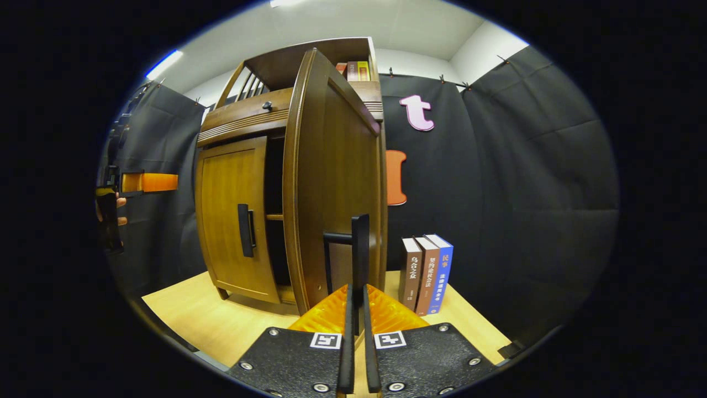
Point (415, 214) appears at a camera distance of 0.885 metres.
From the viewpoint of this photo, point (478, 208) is 0.849 metres away.
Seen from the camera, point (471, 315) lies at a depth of 0.368 metres.
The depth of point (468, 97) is 0.885 metres.
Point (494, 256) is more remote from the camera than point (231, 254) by 0.306 metres.
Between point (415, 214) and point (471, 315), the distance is 0.630 metres.
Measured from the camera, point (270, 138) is 0.401 metres away.
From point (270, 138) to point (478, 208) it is 1.068 metres.
